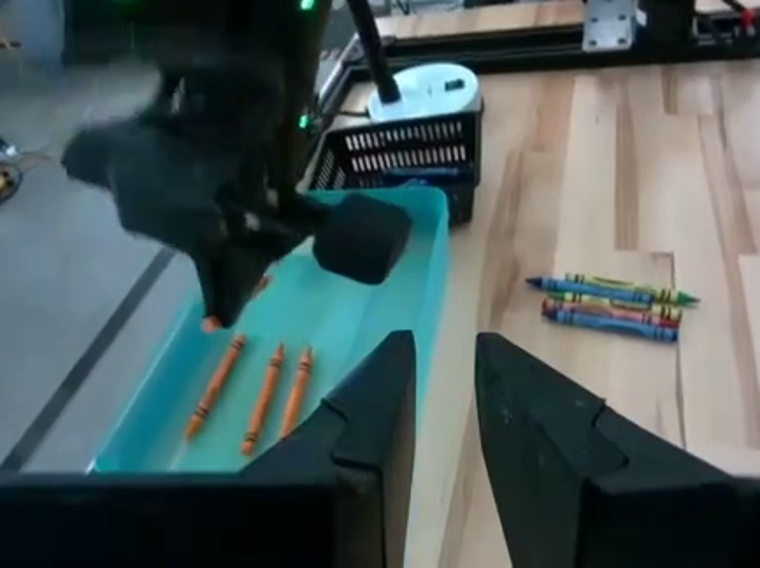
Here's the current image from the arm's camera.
When the teal tray seen at x=332, y=314 is moved to the blue crayon seen at x=664, y=333, does it go right or left in the photo? right
What horizontal direction, left or right, takes the teal tray seen at x=332, y=314 to the yellow-green crayon seen at x=664, y=295 in this picture? right
